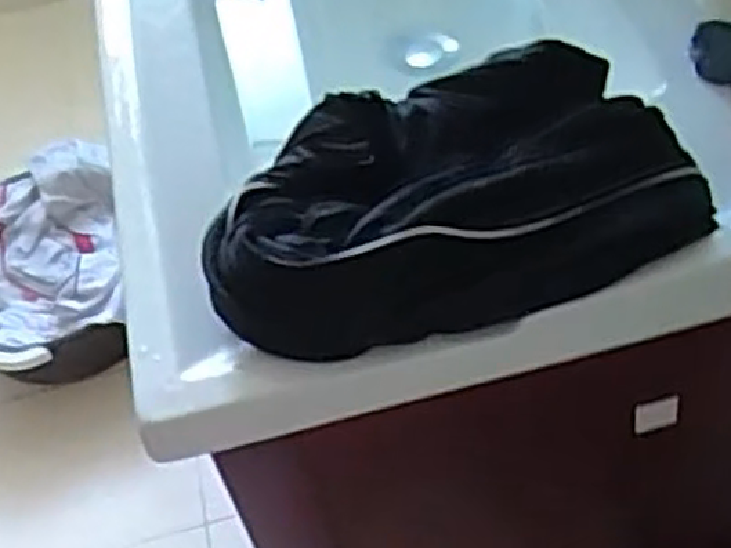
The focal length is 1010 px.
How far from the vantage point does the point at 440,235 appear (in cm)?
47.4

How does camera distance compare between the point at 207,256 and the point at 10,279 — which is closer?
the point at 207,256

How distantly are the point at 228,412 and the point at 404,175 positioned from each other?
0.146 meters

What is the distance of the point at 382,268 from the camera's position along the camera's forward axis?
1.545 ft

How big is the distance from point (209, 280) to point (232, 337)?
0.102 feet

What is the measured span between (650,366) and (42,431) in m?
1.067

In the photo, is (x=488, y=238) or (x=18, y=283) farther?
(x=18, y=283)

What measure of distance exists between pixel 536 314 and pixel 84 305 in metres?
1.094

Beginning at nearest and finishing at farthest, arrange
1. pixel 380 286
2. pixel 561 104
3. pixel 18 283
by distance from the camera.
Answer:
pixel 380 286
pixel 561 104
pixel 18 283

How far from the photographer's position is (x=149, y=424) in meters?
0.491

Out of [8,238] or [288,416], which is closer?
[288,416]

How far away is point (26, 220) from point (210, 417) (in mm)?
1181

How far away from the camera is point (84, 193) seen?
1.588 meters

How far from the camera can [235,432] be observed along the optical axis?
0.503 meters

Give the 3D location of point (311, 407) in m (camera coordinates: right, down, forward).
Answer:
(-0.026, 0.066, 0.500)

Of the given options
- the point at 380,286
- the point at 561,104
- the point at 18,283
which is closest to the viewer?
the point at 380,286

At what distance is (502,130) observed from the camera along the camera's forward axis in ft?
1.710

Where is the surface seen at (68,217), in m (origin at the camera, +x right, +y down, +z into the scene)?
(-0.459, -0.088, 1.592)

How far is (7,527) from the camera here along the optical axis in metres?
1.447

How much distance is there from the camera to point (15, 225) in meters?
1.586

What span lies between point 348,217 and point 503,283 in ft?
0.275

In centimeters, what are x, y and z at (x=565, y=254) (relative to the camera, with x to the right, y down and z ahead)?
(9.7, -0.9, 48.7)

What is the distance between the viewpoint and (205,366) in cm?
50.6
